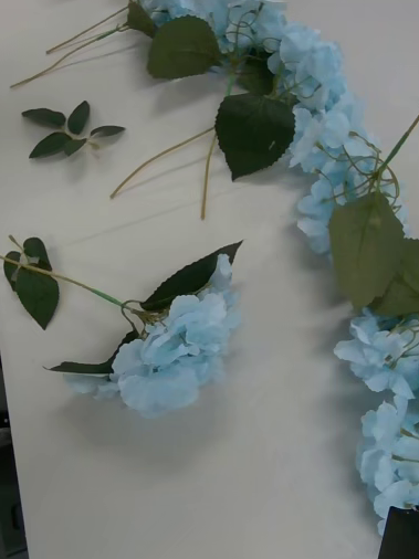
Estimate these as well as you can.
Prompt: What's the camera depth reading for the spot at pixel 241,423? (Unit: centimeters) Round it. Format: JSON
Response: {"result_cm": 41}

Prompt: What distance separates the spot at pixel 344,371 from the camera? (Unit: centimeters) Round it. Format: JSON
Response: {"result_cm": 42}

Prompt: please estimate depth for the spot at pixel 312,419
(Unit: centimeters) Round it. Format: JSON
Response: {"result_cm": 40}

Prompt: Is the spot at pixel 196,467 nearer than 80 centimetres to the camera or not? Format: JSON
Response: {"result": true}

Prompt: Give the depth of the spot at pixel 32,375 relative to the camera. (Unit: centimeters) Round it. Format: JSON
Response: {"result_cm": 44}

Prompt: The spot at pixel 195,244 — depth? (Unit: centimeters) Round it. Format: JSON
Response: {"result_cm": 49}

